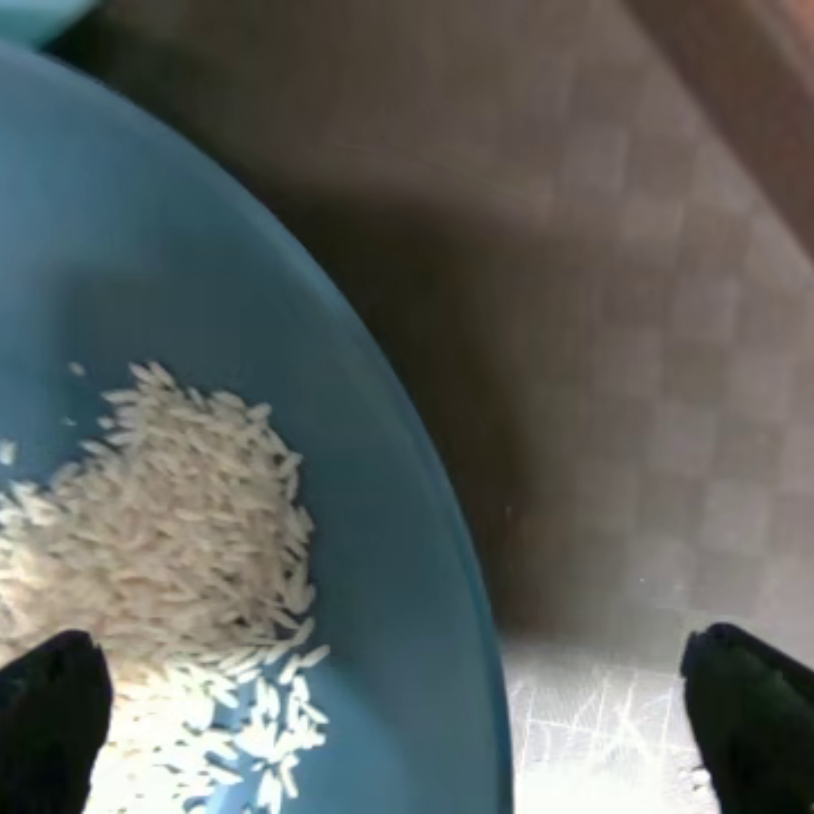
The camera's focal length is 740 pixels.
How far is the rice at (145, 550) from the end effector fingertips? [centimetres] 5.9
